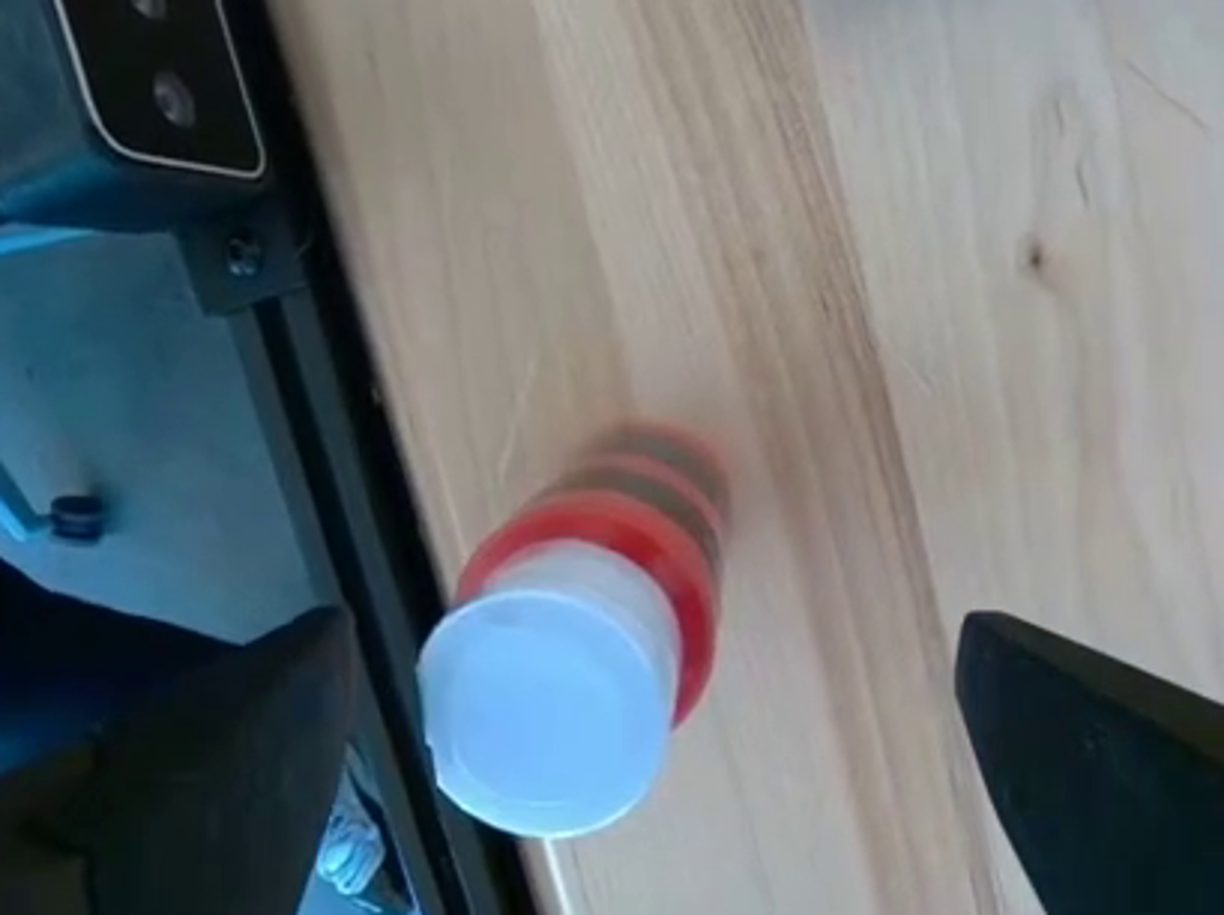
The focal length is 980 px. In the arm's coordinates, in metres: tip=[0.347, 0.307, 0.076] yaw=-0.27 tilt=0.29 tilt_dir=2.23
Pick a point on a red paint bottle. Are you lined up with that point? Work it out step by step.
Red paint bottle: at (567, 659)
Spot straight below the gripper: (669, 651)
Gap right in the image: about -0.008 m
Gap up in the image: about 0.004 m
Image right, in the arm's axes = (cos(yaw), sin(yaw)) = (cos(-0.27), sin(-0.27)) = (0.964, -0.267)
Image up, in the arm's axes = (-sin(yaw), cos(yaw)) = (0.267, 0.964)
Move = gap right * image right + gap up * image up = -0.008 * (0.964, -0.267) + 0.004 * (0.267, 0.964) = (-0.007, 0.006) m
New position = tip + move = (0.347, 0.307) + (-0.007, 0.006) = (0.340, 0.313) m
Length of the move = sqrt((-0.007)^2 + 0.006^2) = 0.009 m
Lined up (within 0.02 m)? 0.009 < 0.02, so yes
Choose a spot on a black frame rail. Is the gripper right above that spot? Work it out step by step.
Black frame rail: at (375, 557)
Spot straight below the gripper: (669, 651)
Gap right in the image: about -0.073 m
Gap up in the image: about -0.015 m (measured parallel to the ground, though from here the point appears above the landing spot)
Image right, in the arm's axes = (cos(yaw), sin(yaw)) = (cos(-0.27), sin(-0.27)) = (0.964, -0.267)
Image up, in the arm's axes = (-sin(yaw), cos(yaw)) = (0.267, 0.964)
Move = gap right * image right + gap up * image up = -0.073 * (0.964, -0.267) + (-0.015) * (0.267, 0.964) = (-0.074, 0.005) m
New position = tip + move = (0.347, 0.307) + (-0.074, 0.005) = (0.273, 0.312) m
Length of the move = sqrt((-0.074)^2 + 0.005^2) = 0.074 m
Lined up (within 0.02 m)? 0.074 >= 0.02, so no
